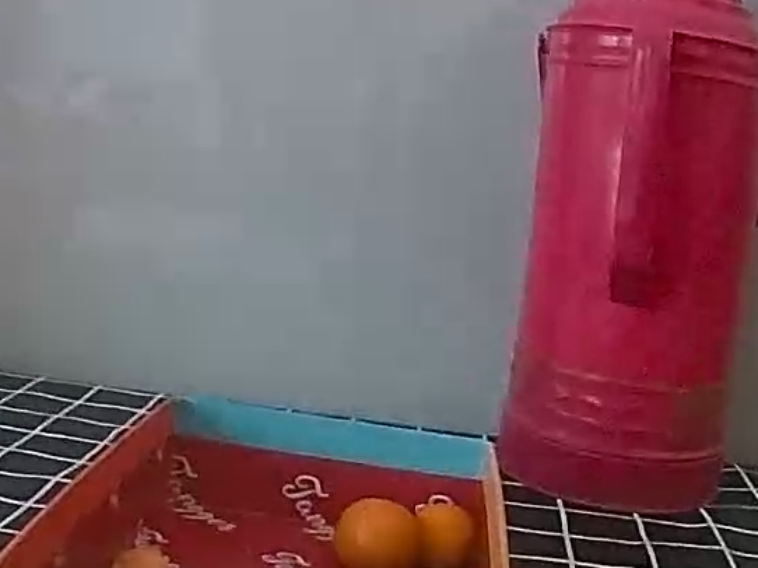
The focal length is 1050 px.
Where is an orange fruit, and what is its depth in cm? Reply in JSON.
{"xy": [375, 539], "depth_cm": 47.1}
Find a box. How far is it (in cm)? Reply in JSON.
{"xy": [235, 488], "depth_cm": 53.8}
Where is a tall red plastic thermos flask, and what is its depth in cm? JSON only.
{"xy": [655, 72], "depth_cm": 51.2}
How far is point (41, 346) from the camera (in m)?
0.803
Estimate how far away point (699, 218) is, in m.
0.558
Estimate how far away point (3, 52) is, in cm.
76.6
